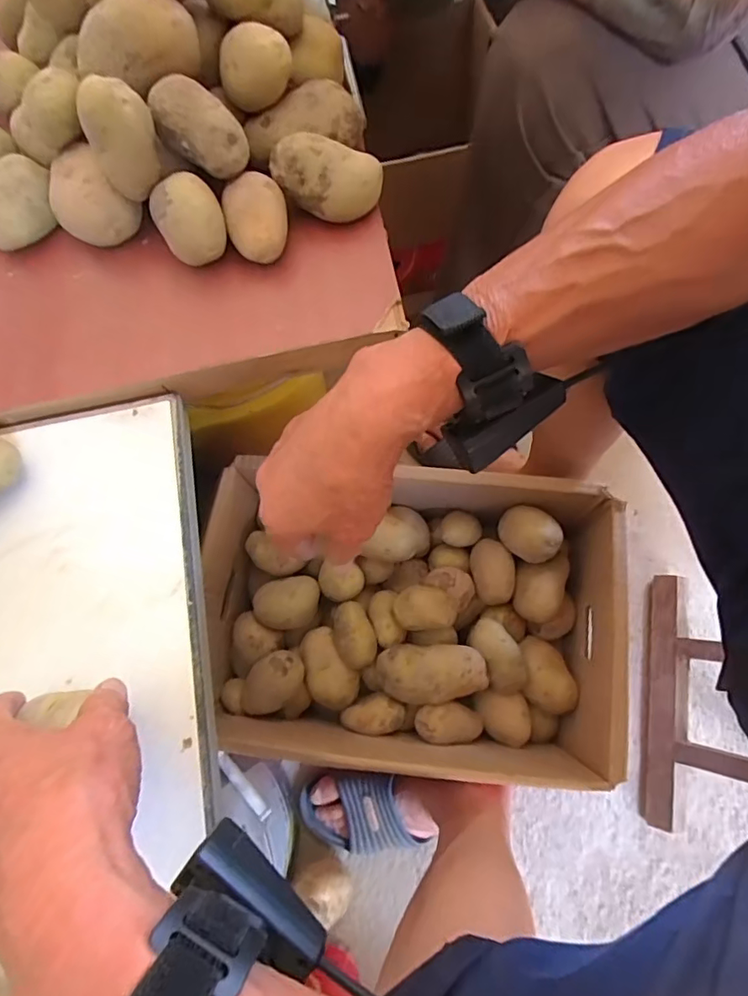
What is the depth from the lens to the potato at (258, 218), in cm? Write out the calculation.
Edges: (254, 171), (254, 263)
Actual span parallel to the image plane ~ 7.0 cm
Apparent span = 263 - 171 = 92 px
Focal length ~ 520 px
Distance = focal length * actual span / apparent span = 520 * 7.0 / 92 = 39.6 cm
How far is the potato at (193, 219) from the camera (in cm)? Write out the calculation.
Edges: (165, 178), (215, 261)
Actual span parallel to the image plane ~ 7.3 cm
Apparent span = sqrt((215 - 165)**2 + (261 - 178)**2) = 97 px
Distance = focal length * actual span / apparent span = 520 * 7.3 / 97 = 39.1 cm
